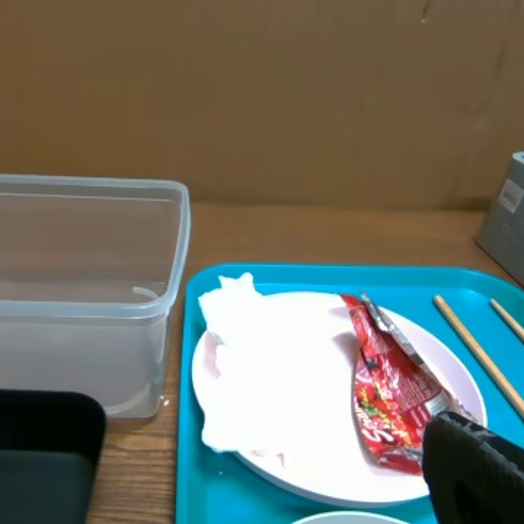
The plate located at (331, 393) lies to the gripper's right.
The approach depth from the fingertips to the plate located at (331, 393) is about 0.179 metres.
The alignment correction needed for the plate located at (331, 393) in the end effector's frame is 0.089 metres right and 0.148 metres down.
